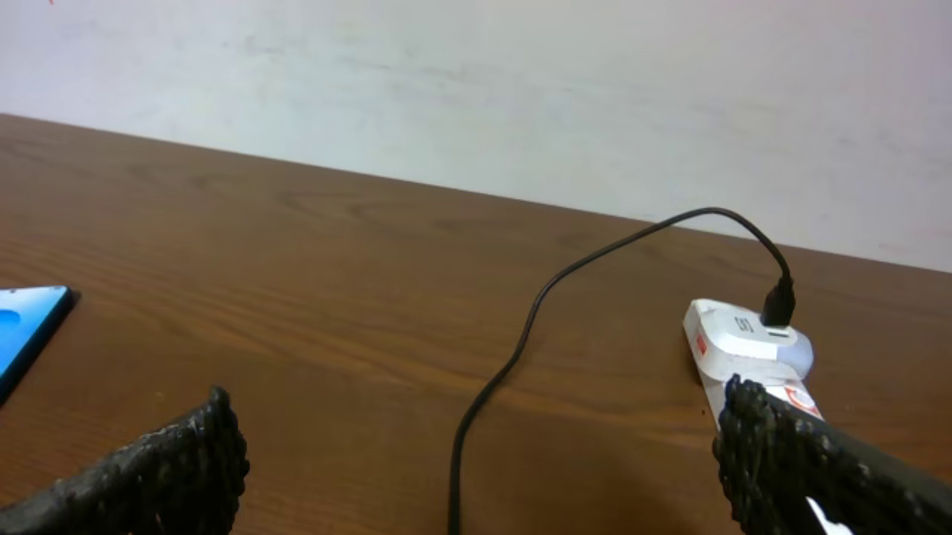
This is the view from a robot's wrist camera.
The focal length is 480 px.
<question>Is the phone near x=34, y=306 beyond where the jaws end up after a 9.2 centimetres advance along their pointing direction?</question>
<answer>Yep.</answer>
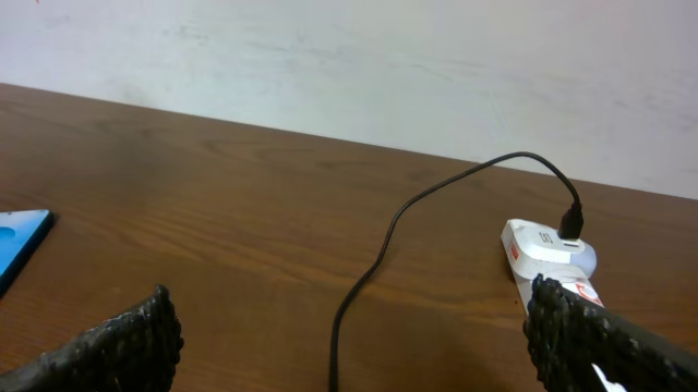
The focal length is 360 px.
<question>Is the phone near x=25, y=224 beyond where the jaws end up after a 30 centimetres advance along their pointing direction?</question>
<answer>Nope.</answer>
